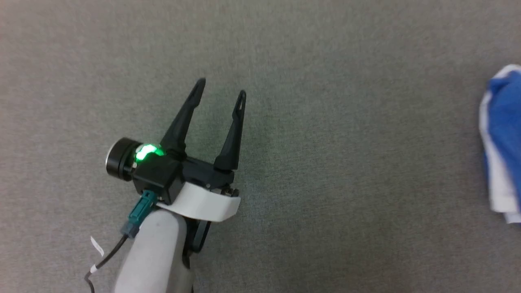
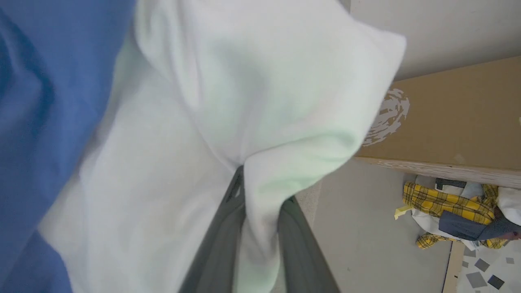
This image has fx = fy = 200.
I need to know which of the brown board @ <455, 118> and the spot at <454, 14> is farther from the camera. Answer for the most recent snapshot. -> brown board @ <455, 118>
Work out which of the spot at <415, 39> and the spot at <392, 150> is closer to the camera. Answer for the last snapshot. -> spot at <415, 39>
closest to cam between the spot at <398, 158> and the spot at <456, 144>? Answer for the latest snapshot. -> spot at <456, 144>
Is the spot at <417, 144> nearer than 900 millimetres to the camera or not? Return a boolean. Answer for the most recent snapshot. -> true
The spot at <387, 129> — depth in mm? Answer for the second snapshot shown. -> 587
